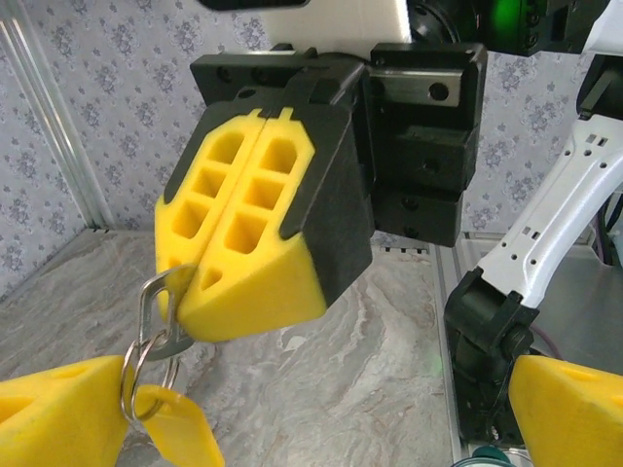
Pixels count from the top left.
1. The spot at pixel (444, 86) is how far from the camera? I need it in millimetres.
112
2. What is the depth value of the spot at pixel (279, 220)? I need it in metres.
0.096
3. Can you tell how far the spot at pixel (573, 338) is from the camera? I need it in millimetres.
528
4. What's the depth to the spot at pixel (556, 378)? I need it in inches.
3.0
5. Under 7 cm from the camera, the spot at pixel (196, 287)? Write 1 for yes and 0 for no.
0
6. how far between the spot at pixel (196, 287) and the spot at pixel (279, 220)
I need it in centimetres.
2.7
